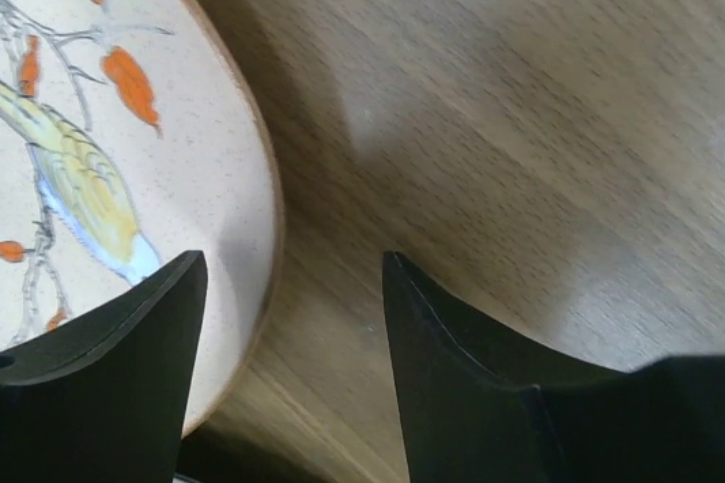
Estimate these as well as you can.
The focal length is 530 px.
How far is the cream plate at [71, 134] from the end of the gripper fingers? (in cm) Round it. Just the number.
9
